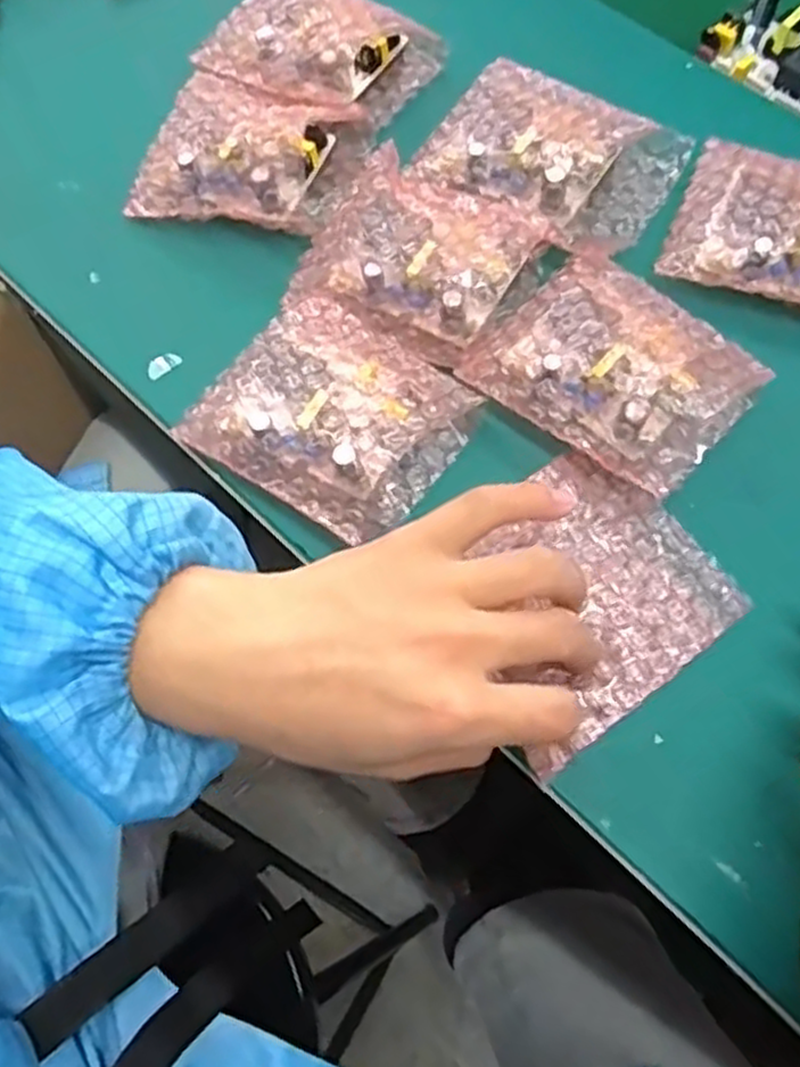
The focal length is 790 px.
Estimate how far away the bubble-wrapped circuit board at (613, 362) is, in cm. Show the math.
Edge pixels: (513, 310), (715, 445)
Actual size: about 10.8 cm
Apparent size = sqrt((715 - 513)^2 + (445 - 310)^2) = 243 px
Distance from the camera = focal length * actual size / apparent size = 790 * 10.8 / 243 = 35.1 cm
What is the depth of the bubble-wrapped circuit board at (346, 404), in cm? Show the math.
Edge pixels: (240, 353), (428, 489)
Actual size: about 10.4 cm
Apparent size = sqrt((428 - 240)^2 + (489 - 353)^2) = 232 px
Distance from the camera = focal length * actual size / apparent size = 790 * 10.4 / 232 = 35.4 cm
